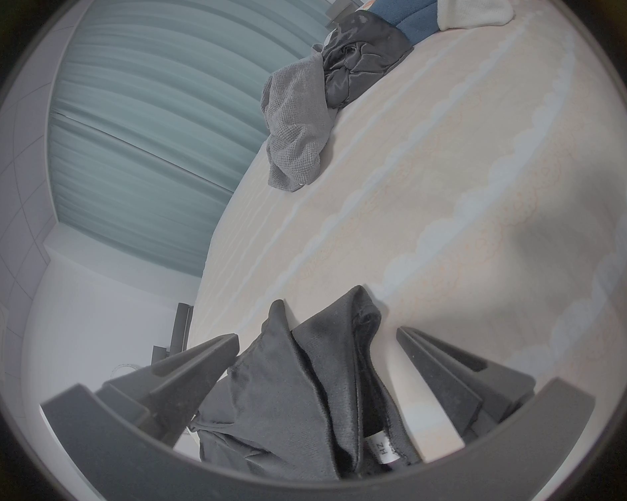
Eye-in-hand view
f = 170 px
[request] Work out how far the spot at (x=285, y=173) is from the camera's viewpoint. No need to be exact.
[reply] About 23 centimetres
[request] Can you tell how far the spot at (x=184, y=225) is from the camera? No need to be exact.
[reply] About 162 centimetres
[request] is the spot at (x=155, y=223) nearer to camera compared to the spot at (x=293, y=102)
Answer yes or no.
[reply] No
